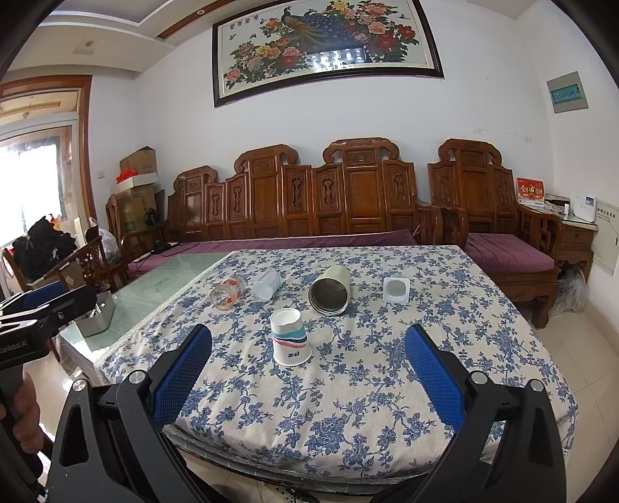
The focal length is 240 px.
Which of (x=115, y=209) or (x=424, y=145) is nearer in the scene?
(x=424, y=145)

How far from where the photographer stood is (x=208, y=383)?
356 millimetres

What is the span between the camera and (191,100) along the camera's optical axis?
5.405ft

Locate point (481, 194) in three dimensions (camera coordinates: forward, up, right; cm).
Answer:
(128.1, 46.2, 119.9)

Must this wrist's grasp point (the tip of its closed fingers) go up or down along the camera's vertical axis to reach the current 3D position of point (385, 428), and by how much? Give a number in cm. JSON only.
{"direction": "down", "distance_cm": 18.9}

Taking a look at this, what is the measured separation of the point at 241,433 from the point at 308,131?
69.34 inches

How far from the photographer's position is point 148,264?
4.714 feet

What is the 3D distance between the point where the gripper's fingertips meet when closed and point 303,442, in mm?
233

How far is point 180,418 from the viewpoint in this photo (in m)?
0.28

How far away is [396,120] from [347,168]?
51.3cm

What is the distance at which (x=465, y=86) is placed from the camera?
3.624 ft

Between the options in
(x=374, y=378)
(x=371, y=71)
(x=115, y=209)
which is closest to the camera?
(x=374, y=378)

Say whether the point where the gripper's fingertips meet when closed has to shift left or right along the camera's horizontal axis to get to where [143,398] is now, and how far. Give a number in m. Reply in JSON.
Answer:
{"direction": "left", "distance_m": 0.057}

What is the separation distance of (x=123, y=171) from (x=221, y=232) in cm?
139.4

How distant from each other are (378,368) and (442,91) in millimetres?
1836

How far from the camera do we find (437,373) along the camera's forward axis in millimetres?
77

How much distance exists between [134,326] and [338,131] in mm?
1641

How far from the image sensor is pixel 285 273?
785 mm

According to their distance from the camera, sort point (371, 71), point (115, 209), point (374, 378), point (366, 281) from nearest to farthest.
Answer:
point (374, 378) → point (366, 281) → point (371, 71) → point (115, 209)

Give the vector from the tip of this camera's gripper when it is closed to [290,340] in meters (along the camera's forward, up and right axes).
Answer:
(0.254, -0.097, -0.031)

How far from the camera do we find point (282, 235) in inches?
67.09

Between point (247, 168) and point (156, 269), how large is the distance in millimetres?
1090

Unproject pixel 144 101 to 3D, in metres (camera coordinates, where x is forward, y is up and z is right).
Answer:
(1.740, 1.794, -1.834)

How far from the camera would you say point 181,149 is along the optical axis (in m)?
1.84

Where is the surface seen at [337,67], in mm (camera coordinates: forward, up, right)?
(1311, 1417, 219)

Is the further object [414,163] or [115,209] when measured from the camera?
[115,209]

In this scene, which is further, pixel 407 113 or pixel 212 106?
pixel 212 106
